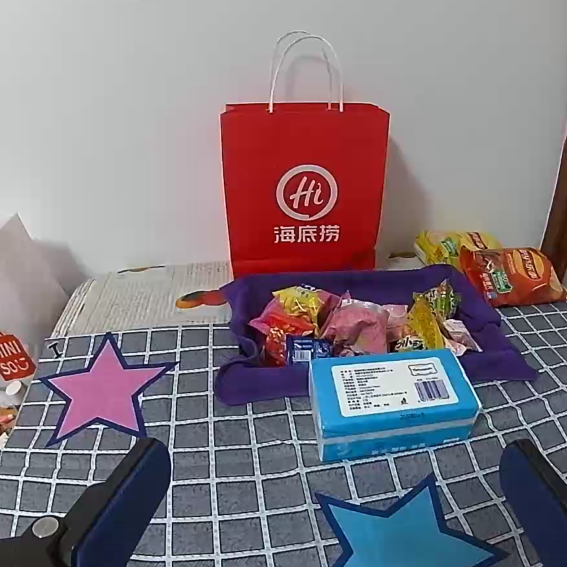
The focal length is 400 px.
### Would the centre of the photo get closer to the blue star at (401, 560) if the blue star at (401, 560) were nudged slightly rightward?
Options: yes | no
no

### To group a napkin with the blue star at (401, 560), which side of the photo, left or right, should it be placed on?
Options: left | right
right

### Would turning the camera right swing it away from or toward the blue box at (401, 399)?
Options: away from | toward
toward

